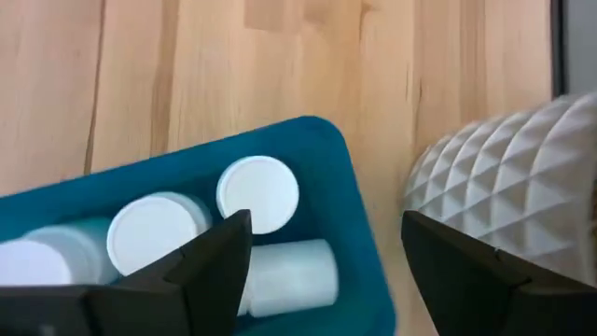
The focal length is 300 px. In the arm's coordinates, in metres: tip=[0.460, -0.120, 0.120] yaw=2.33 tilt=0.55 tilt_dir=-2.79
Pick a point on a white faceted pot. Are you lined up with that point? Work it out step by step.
White faceted pot: at (505, 205)
Where the gripper would land: (280, 221)
Offset right in the image ~ 0.088 m
Offset up in the image ~ 0.008 m
Image right, in the arm's axes = (cos(yaw), sin(yaw)) = (cos(2.33), sin(2.33)) = (-0.688, 0.725)
Image up, in the arm's axes = (-sin(yaw), cos(yaw)) = (-0.725, -0.688)
Move = offset right * image right + offset up * image up = 0.088 * (-0.688, 0.725) + 0.008 * (-0.725, -0.688) = (-0.066, 0.058) m
Goal = tip + move = (0.460, -0.120) + (-0.066, 0.058) = (0.394, -0.062) m
Distance to move = sqrt((-0.066)**2 + 0.058**2) = 0.088 m
Lined up (within 0.02 m)? 0.088 >= 0.02, so no
